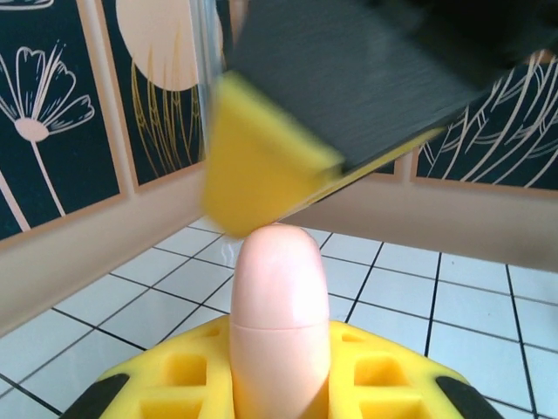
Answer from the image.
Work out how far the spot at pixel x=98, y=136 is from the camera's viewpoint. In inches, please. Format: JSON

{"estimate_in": 22.3}

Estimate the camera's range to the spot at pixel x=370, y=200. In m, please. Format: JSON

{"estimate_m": 0.711}

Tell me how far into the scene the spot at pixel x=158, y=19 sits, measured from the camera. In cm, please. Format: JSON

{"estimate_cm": 64.1}

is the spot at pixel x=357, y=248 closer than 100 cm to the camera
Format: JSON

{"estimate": true}

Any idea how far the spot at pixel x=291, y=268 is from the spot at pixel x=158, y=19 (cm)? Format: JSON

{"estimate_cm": 72.0}

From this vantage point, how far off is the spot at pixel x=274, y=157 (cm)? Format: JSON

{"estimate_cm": 7.5}

